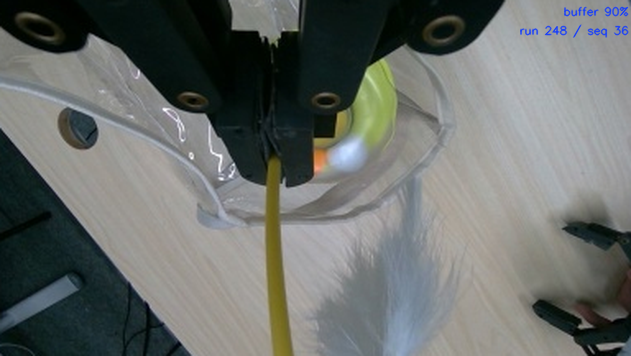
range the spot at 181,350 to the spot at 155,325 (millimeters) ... 135
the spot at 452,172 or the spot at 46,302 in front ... spot at 452,172
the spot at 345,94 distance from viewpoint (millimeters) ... 72
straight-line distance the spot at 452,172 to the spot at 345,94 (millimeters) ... 323
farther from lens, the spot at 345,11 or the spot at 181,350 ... spot at 181,350
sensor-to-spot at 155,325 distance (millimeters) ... 1290
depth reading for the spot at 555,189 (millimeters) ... 358
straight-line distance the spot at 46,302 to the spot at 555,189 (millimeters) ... 1544
